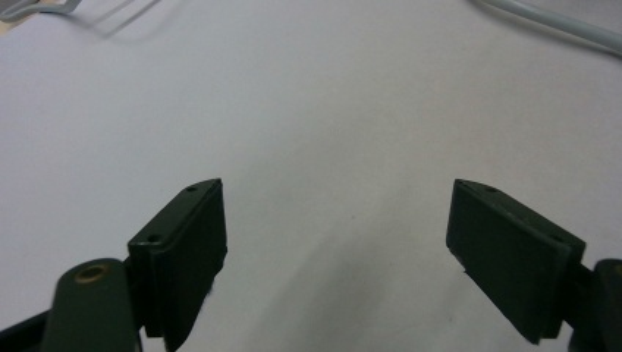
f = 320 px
Comparing how far the spot at pixel column 522, row 317 and the spot at pixel column 600, row 82 are from the camera, the farther is the spot at pixel column 600, row 82.
Comparing how far the spot at pixel column 543, row 255 and the spot at pixel column 0, row 258 are from the camera, the farther is the spot at pixel column 0, row 258.
Comparing how far the spot at pixel column 69, row 33 and the spot at pixel column 297, row 87 are from the camera, the farther is the spot at pixel column 69, row 33.
The range from the camera to the spot at pixel column 342, row 104 is 0.197 m.
The 3D distance between the spot at pixel column 600, row 82 and the spot at pixel column 297, row 87 comes to 0.180 m.
The distance from the spot at pixel column 522, row 317 to the spot at pixel column 543, row 255 is 0.016 m.
